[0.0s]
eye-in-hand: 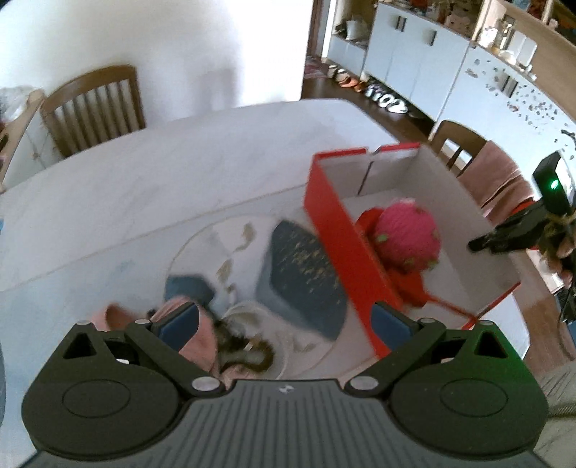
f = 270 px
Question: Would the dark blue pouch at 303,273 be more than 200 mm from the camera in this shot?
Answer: yes

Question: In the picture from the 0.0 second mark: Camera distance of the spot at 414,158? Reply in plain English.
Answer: The scene depth at the spot at 414,158 is 414 mm.

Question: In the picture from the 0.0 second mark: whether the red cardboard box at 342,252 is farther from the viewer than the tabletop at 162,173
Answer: no

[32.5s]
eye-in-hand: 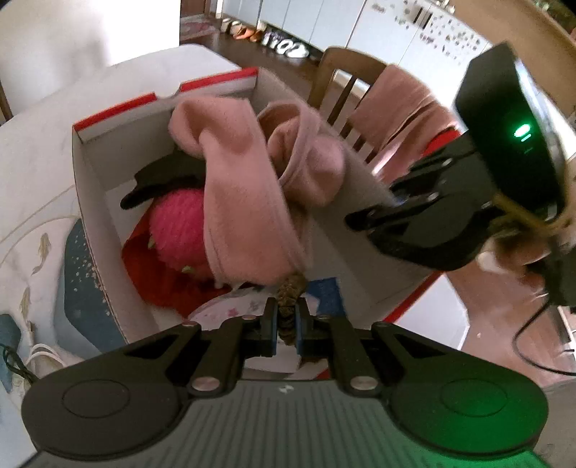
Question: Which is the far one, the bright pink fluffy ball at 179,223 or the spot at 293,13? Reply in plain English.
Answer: When the bright pink fluffy ball at 179,223 and the spot at 293,13 are compared by camera distance, the farther is the spot at 293,13.

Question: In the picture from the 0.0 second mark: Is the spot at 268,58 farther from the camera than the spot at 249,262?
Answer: yes

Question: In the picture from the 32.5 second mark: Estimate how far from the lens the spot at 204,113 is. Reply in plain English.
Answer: The z-distance from the camera to the spot at 204,113 is 211 mm.

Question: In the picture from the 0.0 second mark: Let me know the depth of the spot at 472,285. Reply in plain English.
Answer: The estimated depth of the spot at 472,285 from the camera is 350 mm.

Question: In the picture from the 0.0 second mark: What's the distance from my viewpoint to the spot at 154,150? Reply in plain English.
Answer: The distance between the lens and the spot at 154,150 is 479 mm.

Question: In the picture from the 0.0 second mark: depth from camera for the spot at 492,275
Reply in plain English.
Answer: The spot at 492,275 lies at roughly 309 mm from the camera.

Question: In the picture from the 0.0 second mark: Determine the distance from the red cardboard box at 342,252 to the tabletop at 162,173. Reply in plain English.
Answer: From the red cardboard box at 342,252 to the tabletop at 162,173 it is 347 mm.

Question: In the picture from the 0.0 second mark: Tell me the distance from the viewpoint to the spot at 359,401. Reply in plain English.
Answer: The estimated depth of the spot at 359,401 from the camera is 52 mm.

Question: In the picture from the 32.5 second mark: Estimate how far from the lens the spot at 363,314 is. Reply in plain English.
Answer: The spot at 363,314 sits 270 mm from the camera.

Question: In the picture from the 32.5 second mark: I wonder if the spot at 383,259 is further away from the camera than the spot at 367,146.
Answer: no

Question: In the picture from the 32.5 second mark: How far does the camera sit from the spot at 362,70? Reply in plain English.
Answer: Relative to the camera, the spot at 362,70 sits at a depth of 570 mm.

